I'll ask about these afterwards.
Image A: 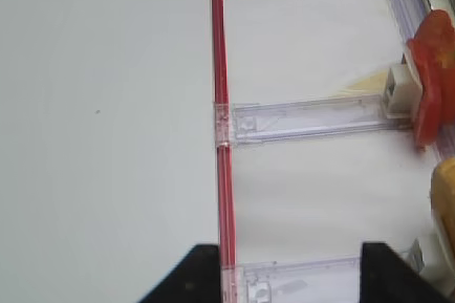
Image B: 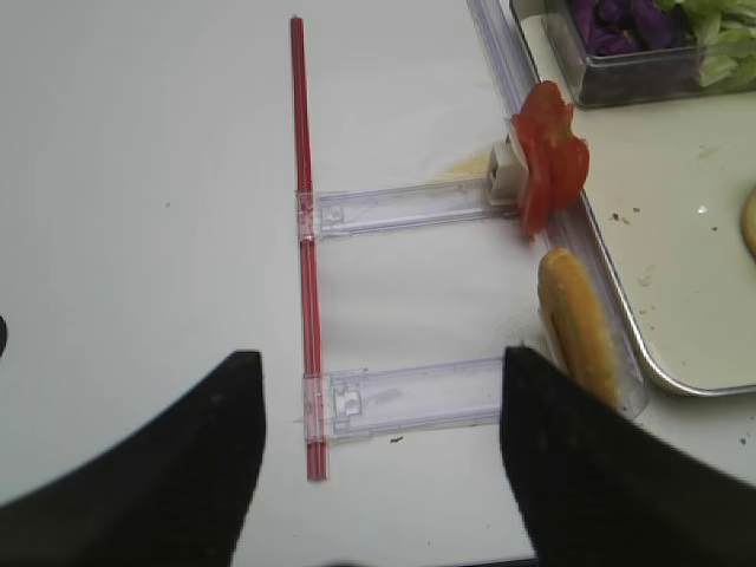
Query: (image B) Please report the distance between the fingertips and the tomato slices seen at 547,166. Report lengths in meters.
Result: 0.273 m.
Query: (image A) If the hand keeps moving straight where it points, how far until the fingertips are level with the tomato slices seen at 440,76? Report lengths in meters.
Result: 0.258 m.
